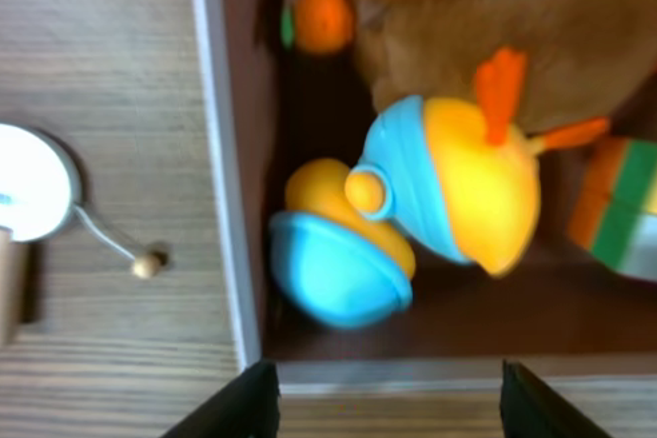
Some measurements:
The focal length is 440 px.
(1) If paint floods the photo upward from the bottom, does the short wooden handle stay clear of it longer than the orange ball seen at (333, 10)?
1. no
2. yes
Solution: 1.
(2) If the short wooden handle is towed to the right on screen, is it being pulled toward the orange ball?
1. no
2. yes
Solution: 2.
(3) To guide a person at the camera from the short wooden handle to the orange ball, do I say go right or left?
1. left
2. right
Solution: 2.
